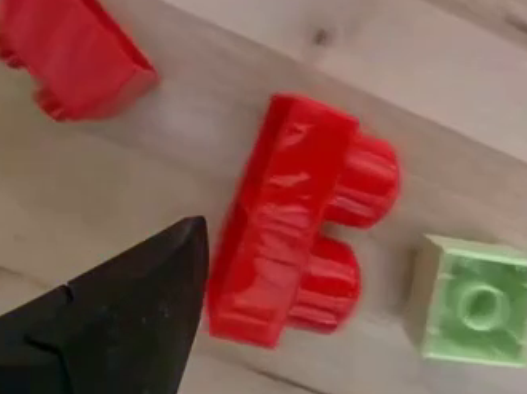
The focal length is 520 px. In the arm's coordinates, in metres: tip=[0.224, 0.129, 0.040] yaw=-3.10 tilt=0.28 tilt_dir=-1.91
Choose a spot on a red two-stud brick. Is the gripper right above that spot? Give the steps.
Red two-stud brick: pixel (297, 246)
Going straight down, the gripper lands at: (361, 212)
Error right in the image ~ -0.017 m
Error up in the image ~ -0.007 m
Image right, in the arm's axes = (cos(yaw), sin(yaw)) = (cos(-3.10), sin(-3.10)) = (-0.999, -0.042)
Image up, in the arm's axes = (-sin(yaw), cos(yaw)) = (0.042, -0.999)
Move = error right * image right + error up * image up = -0.017 * (-0.999, -0.042) + (-0.007) * (0.042, -0.999) = (0.017, 0.008) m
New position = tip + move = (0.224, 0.129) + (0.017, 0.008) = (0.241, 0.137) m
Length of the move = sqrt(0.017**2 + 0.008**2) = 0.019 m
Lined up (within 0.02 m)? 0.019 < 0.02, so yes
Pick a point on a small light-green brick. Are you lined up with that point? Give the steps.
Small light-green brick: pixel (479, 300)
Going straight down, the gripper lands at: (361, 212)
Error right in the image ~ 0.036 m
Error up in the image ~ -0.029 m
Image right, in the arm's axes = (cos(yaw), sin(yaw)) = (cos(-3.10), sin(-3.10)) = (-0.999, -0.042)
Image up, in the arm's axes = (-sin(yaw), cos(yaw)) = (0.042, -0.999)
Move = error right * image right + error up * image up = 0.036 * (-0.999, -0.042) + (-0.029) * (0.042, -0.999) = (-0.037, 0.027) m
New position = tip + move = (0.224, 0.129) + (-0.037, 0.027) = (0.187, 0.156) m
Length of the move = sqrt((-0.037)**2 + 0.027**2) = 0.046 m
Lined up (within 0.02 m)? 0.046 >= 0.02, so no
